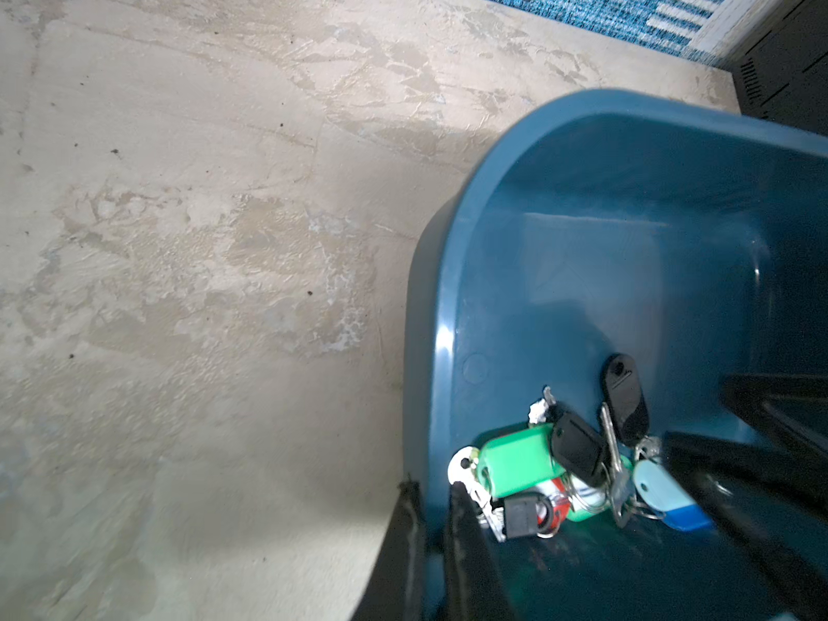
how far is the black-tagged key at (620, 376) in front of gripper along the direction its pointing
I need it in cm.
=> About 8.5 cm.
how far left or right do the fingers have to go to be in line with the black-tagged key at (620, 376)
I need it in cm.
=> 9.6 cm right.
